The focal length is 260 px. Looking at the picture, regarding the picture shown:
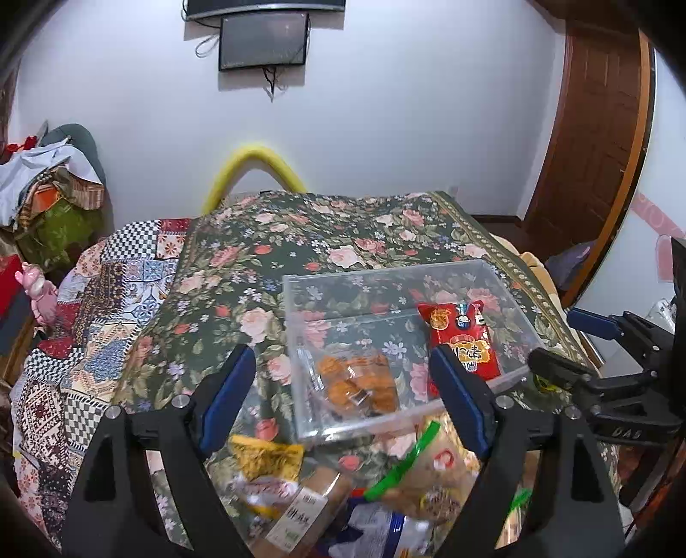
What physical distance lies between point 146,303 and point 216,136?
0.895m

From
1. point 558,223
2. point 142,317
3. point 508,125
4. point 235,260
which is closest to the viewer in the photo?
point 235,260

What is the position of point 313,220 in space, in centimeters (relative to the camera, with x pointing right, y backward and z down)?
(-6.3, -53.7, -11.8)

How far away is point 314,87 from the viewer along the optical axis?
1.026m

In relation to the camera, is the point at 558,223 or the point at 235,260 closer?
the point at 235,260

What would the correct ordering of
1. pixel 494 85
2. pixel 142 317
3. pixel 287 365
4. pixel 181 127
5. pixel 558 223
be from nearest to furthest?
1. pixel 287 365
2. pixel 142 317
3. pixel 181 127
4. pixel 494 85
5. pixel 558 223

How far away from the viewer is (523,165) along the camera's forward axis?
1.618 metres

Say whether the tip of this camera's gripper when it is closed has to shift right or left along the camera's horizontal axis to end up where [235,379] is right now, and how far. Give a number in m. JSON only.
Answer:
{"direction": "left", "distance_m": 0.040}

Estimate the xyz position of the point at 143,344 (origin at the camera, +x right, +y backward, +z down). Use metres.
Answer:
(-0.292, -0.295, 0.098)

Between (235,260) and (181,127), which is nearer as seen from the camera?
(235,260)

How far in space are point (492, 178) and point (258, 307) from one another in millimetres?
1971

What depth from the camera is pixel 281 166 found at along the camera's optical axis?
1246 millimetres

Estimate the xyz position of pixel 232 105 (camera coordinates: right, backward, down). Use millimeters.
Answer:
(-527, -978, -814)

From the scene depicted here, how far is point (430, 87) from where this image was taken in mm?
1130

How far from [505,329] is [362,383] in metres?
0.189

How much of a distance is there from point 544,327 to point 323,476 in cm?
36.2

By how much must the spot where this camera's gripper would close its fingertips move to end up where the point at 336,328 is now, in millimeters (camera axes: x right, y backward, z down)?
(-8, -182, 26)

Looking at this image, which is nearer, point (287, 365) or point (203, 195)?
point (287, 365)

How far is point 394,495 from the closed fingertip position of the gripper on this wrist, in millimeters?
120

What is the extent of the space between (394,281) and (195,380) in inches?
9.95

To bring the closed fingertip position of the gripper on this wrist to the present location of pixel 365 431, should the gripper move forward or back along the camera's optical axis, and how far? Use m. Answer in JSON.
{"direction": "forward", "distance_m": 0.045}

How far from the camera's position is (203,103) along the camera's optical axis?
0.917 metres

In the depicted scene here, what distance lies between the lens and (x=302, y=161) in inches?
50.30

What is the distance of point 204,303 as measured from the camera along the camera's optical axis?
322mm

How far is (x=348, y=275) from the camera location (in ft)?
0.902

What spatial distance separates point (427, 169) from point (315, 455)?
1633mm

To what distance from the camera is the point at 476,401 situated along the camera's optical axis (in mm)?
74
